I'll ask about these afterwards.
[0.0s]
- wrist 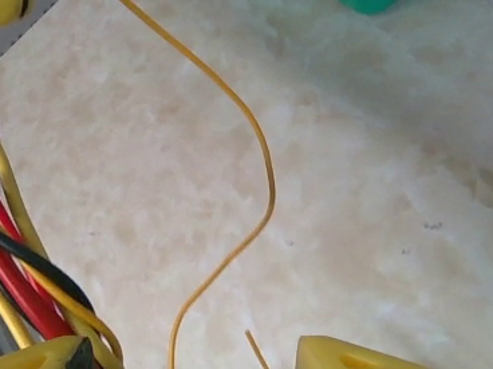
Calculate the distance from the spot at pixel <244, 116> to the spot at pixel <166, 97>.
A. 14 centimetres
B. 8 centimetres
B

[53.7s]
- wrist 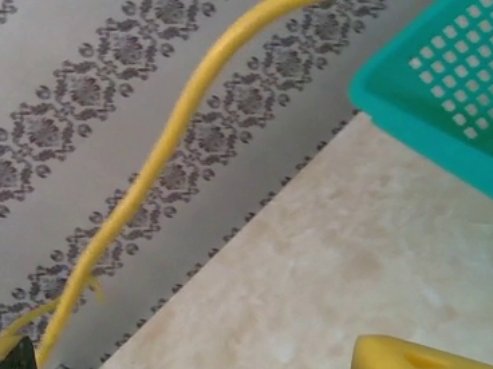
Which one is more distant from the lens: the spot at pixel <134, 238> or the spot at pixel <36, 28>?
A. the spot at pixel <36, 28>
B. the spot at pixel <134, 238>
B

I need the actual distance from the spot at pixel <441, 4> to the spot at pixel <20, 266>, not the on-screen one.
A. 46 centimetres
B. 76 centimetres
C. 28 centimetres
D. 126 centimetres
A

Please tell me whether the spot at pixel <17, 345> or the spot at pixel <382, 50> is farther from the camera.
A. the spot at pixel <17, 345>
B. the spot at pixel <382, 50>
B

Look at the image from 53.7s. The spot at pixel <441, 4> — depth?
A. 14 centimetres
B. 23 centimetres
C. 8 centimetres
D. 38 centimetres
D

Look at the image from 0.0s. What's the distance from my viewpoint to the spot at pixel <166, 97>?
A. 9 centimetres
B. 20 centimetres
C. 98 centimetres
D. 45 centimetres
D

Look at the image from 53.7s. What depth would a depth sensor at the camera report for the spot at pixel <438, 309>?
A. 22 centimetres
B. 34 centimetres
B

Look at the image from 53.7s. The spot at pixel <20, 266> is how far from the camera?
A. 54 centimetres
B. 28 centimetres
A

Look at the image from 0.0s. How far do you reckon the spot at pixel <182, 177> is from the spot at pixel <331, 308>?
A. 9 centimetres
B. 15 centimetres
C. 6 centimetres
B

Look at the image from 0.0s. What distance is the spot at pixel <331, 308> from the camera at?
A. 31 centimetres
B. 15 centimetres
A

